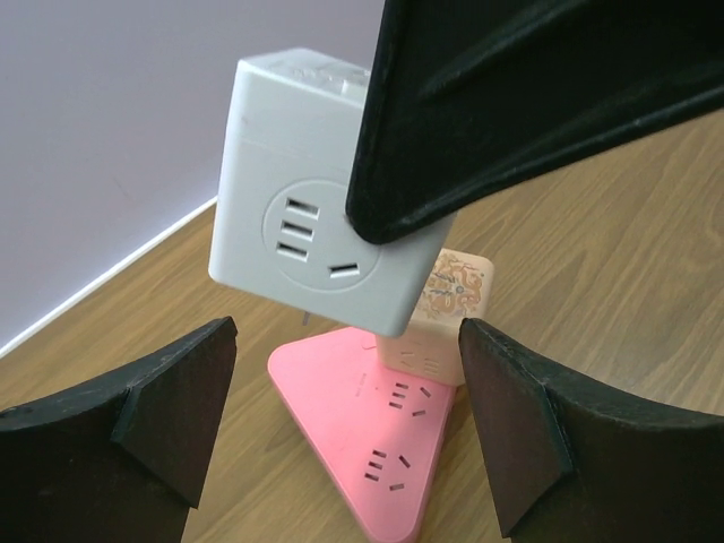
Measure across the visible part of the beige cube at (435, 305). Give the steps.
True size ≈ 7.2 cm
Edges: (416, 373), (452, 250)
Apparent size = √((452 - 416)² + (373 - 250)²) = 128 px
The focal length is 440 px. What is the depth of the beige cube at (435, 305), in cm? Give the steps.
Distance from the camera = focal length · true size / apparent size = 440 · 7.2 / 128 = 24.8 cm
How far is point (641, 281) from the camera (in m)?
0.30
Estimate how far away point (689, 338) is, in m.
0.27
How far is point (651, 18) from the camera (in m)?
0.07
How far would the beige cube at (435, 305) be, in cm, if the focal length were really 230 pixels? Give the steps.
Distance from the camera = focal length · true size / apparent size = 230 · 7.2 / 128 = 12.9 cm
